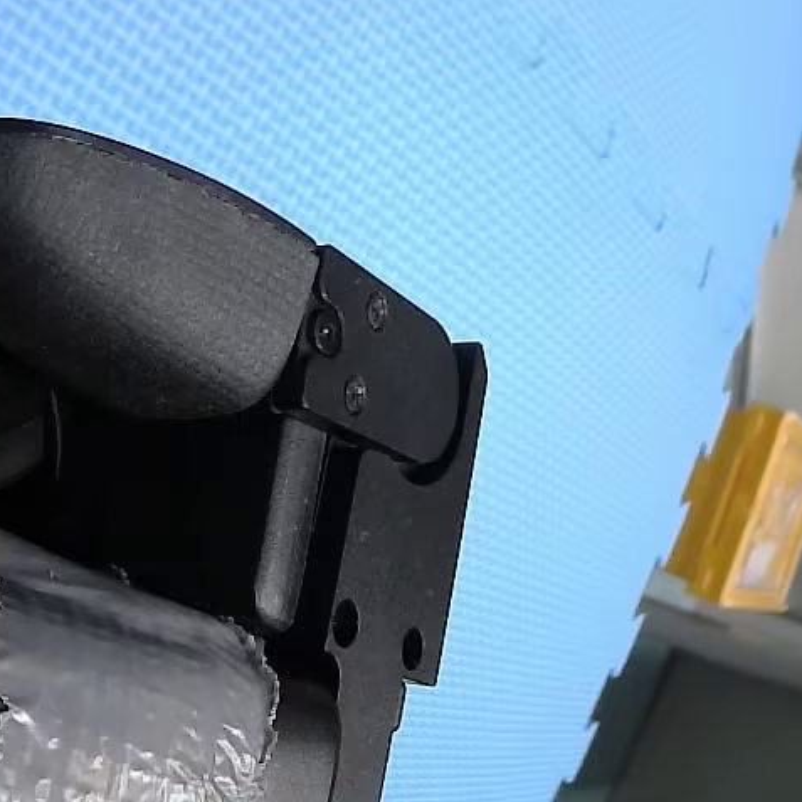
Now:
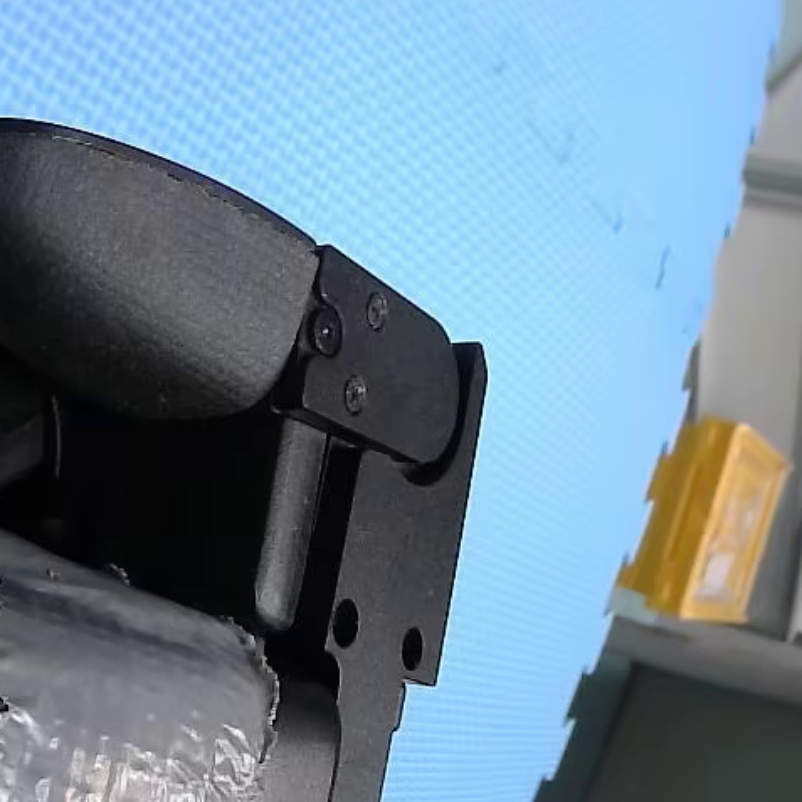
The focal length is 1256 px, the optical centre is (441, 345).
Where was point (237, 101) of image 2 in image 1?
[248, 99]
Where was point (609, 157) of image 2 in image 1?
[652, 154]
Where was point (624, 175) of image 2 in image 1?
[668, 173]
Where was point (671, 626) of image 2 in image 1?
[711, 613]
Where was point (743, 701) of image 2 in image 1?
[779, 693]
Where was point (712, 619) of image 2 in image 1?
[751, 607]
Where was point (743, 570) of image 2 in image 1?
[786, 560]
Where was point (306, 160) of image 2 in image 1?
[323, 160]
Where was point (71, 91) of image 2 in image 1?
[67, 89]
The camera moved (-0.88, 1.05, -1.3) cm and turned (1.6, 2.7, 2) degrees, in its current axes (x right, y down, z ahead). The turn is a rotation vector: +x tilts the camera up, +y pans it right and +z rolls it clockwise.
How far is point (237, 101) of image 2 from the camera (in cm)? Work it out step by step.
Same point in image 1: (248, 99)
Lens distortion: too large to triangulate
Depth by eye ≈ 25.8 cm
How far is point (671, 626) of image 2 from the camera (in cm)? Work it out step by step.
Same point in image 1: (711, 613)
Lens distortion: too large to triangulate
Depth by eye ≈ 129.3 cm
